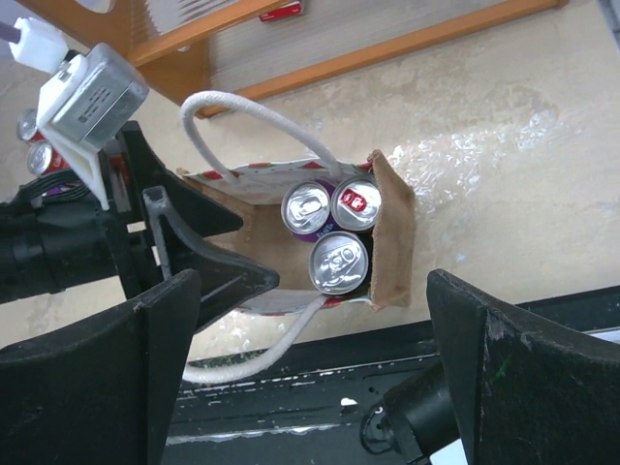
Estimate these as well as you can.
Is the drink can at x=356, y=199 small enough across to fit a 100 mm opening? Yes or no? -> yes
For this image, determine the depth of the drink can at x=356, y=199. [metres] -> It's roughly 0.34 m from the lens.
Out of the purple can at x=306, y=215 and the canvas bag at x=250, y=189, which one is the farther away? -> the canvas bag
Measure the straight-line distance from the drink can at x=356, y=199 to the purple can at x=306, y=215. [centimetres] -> Just about 6 cm.
